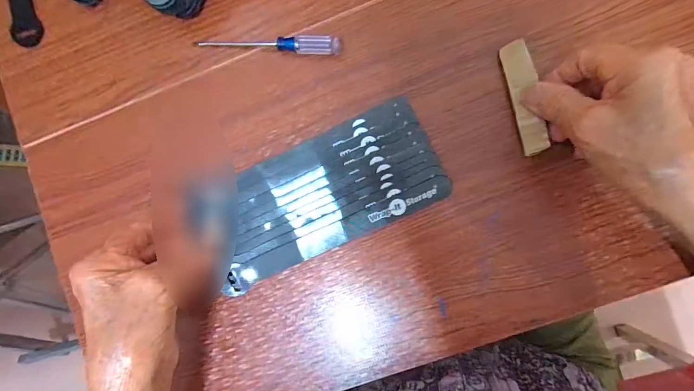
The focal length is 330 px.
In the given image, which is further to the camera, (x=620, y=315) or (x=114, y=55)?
(x=620, y=315)

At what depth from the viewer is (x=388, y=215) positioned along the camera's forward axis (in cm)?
25.9

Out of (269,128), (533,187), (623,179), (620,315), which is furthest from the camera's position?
(620,315)

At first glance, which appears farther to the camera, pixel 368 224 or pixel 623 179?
pixel 368 224

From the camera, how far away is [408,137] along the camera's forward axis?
259mm

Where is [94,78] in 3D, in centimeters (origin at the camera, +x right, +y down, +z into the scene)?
(-21.0, -9.7, 27.1)

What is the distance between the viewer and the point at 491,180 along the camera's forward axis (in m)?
0.255

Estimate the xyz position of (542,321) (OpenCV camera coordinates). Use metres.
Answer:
(0.150, 0.096, 0.250)

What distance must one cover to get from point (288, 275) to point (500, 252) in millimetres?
171

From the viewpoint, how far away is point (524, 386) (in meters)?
0.273

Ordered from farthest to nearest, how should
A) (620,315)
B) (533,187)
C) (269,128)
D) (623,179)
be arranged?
1. (620,315)
2. (269,128)
3. (533,187)
4. (623,179)

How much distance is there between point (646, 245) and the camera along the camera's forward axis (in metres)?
0.244

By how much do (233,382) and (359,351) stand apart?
0.351ft

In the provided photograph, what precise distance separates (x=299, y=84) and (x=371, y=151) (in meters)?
0.083

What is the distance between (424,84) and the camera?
0.267 m

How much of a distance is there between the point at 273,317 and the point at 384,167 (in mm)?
152

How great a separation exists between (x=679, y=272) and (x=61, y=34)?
53.6cm

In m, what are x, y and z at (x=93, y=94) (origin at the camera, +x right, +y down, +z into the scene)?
(-0.212, -0.084, 0.272)

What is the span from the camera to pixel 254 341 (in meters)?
0.267

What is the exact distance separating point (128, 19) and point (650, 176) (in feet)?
1.297

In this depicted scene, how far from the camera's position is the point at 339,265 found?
26.5 centimetres

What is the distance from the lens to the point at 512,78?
0.250 metres

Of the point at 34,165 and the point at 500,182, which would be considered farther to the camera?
the point at 34,165
